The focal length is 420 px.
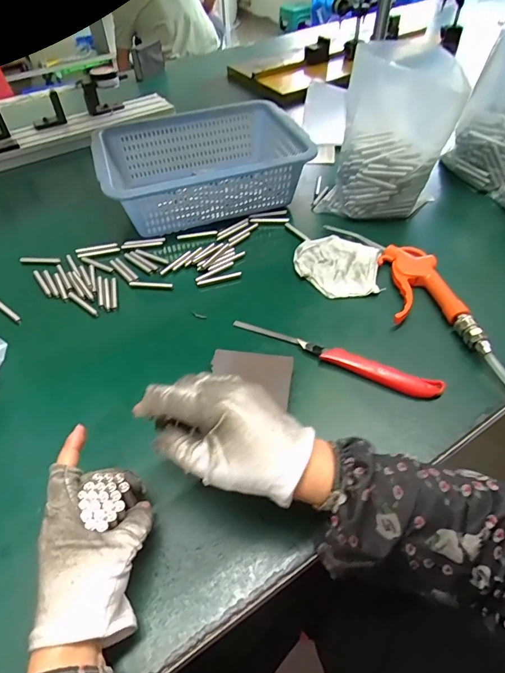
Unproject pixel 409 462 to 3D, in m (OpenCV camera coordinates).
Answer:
(0.116, 0.094, 0.308)

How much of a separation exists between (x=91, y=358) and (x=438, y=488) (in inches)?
14.70

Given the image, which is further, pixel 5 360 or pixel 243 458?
pixel 5 360

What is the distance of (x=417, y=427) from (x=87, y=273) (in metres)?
0.451

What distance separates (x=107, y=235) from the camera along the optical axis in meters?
0.622

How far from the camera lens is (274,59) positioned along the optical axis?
3.597 feet

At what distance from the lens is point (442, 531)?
0.283 meters

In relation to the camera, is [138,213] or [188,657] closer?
[188,657]

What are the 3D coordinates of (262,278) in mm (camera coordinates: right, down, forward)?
(13, -77, 545)

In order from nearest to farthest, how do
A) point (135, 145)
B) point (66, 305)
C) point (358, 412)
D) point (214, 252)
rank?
point (358, 412) < point (66, 305) < point (214, 252) < point (135, 145)

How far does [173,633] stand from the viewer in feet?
0.956

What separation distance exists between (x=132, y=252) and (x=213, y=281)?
13.7 centimetres

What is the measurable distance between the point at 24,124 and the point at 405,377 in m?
0.889

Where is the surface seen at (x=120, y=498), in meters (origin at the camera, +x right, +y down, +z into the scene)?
(-0.096, 0.118, 0.302)

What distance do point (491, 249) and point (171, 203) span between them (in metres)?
0.515

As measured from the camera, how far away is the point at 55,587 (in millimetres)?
263

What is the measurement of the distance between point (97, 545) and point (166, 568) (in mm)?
69

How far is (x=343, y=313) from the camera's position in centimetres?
50.2

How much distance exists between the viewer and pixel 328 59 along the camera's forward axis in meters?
1.093

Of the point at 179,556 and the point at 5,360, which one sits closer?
the point at 179,556

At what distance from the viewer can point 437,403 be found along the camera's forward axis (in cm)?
40.8

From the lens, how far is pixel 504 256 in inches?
25.75

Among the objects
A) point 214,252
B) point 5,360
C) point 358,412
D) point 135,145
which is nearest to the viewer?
point 358,412
